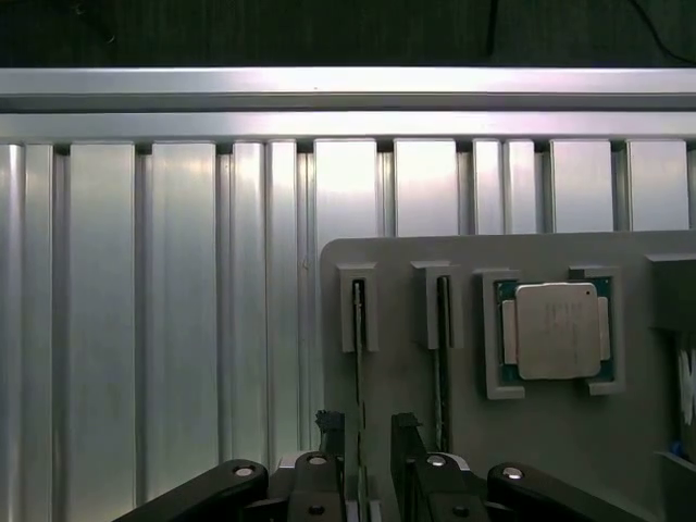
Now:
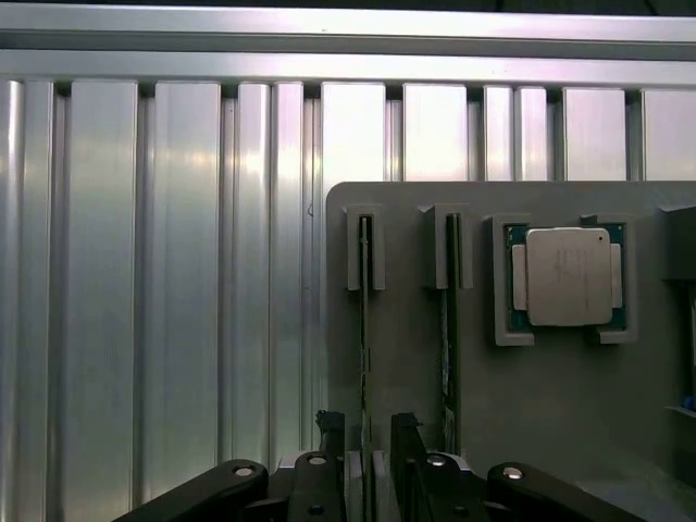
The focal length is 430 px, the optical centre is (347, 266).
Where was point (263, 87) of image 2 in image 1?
[257, 145]
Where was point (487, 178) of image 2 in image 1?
[477, 228]
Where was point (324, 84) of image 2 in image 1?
[317, 141]
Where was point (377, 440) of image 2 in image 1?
[374, 491]
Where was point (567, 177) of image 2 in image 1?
[555, 226]
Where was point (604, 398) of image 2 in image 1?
[594, 445]
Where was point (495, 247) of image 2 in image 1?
[485, 303]
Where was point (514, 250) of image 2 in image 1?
[504, 306]
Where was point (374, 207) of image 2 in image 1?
[366, 270]
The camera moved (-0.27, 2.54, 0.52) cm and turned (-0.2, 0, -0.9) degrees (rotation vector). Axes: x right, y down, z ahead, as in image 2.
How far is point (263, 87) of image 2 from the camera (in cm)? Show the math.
Same point in image 1: (257, 145)
Lens distortion: small
Corrected for the turn = (257, 145) rotated by (0.2, 0, 0.9) degrees = (259, 142)
Disparity in y = 142 − 87 = 55 px
Pixels from centre = 142 − 266 = -124 px
Depth = (focal length × move down − pixels from centre × move ahead) ÷ disparity = (430 × 2.54 − (-124) × 0.52) ÷ 55 = (1092.2 − (-64.48)) ÷ 55 = 1156.68 ÷ 55 = 21.0 cm
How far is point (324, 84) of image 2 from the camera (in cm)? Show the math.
Same point in image 1: (317, 141)
Lens distortion: small
Corrected for the turn = (317, 141) rotated by (0.2, 0, 0.9) degrees = (319, 139)
Disparity in y = 139 − 84 = 55 px
Pixels from centre = 139 − 266 = -127 px
Depth = (focal length × move down − pixels from centre × move ahead) ÷ disparity = (430 × 2.54 − (-127) × 0.52) ÷ 55 = (1092.2 − (-66.04)) ÷ 55 = 1158.24 ÷ 55 = 21.1 cm
